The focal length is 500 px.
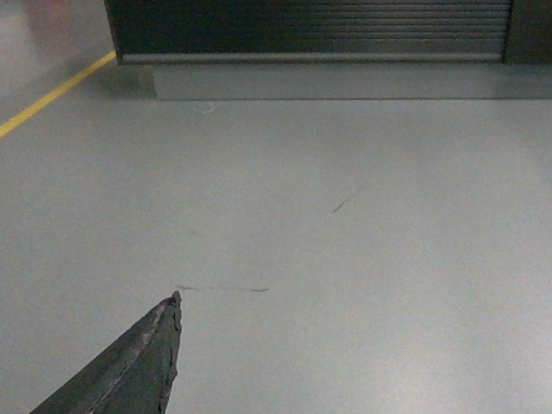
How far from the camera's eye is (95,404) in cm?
7.6

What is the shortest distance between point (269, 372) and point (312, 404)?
0.307 feet

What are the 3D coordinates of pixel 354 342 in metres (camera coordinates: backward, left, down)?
(-0.859, -0.137, 0.233)

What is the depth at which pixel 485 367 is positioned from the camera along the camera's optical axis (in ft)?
2.588

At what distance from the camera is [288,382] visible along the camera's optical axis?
80.5 centimetres

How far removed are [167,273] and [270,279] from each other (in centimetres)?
21.5

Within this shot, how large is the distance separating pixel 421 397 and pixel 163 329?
2.492 feet

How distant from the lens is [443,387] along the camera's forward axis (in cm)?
76.7

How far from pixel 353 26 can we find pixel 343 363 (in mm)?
1193

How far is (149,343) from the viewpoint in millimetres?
88

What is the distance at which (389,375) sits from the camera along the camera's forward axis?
0.795 m

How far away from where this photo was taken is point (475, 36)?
1598 mm

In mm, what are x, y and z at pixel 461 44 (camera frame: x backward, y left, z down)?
(-1617, -622, -548)

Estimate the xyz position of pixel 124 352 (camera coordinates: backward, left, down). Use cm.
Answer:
(-8.7, 2.5, 2.4)

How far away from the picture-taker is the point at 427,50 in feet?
5.390

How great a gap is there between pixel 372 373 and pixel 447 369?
4.81 inches

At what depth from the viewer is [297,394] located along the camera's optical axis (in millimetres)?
783
